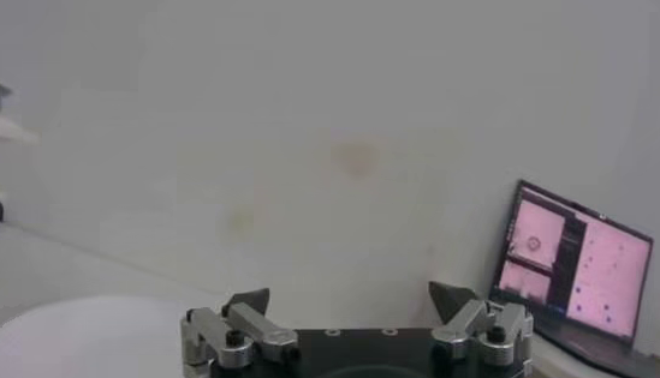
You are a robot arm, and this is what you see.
What depth would a depth sensor at the camera report for the surface at x=416, y=321? Give it in cm.
78 centimetres

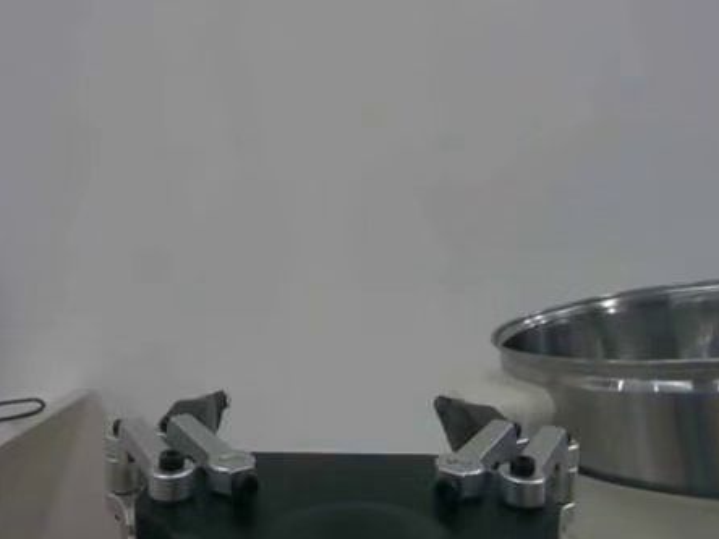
What depth would a depth sensor at the camera report for the surface at x=206, y=133? Give it in cm.
70 centimetres

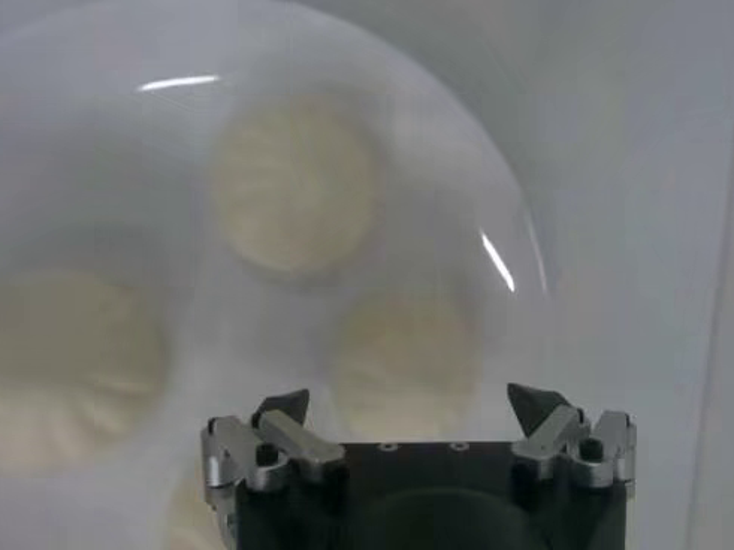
What depth would a depth sensor at the camera report for the surface at x=422, y=426? Give it in cm.
27 centimetres

